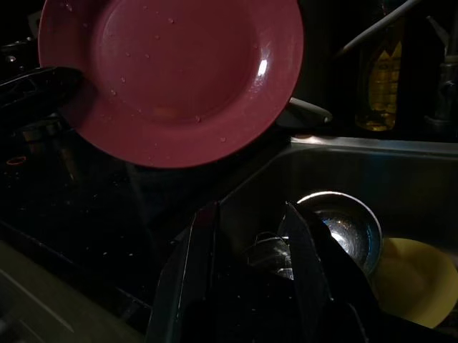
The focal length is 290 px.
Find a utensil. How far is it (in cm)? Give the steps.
Pixel: (353, 225)
Opposite edges: (320, 192), (379, 254)
Size in the image = √((379 - 320)² + (254 - 192)²) = 86 px
Physical size ≈ 13.5 cm
Distance = focal length · physical size / size in the image = 290 · 13.5 / 86 = 45.5 cm
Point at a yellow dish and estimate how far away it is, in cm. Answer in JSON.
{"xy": [416, 276], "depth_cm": 39.1}
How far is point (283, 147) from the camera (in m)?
0.56
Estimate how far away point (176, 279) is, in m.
0.07
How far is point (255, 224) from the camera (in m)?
0.47
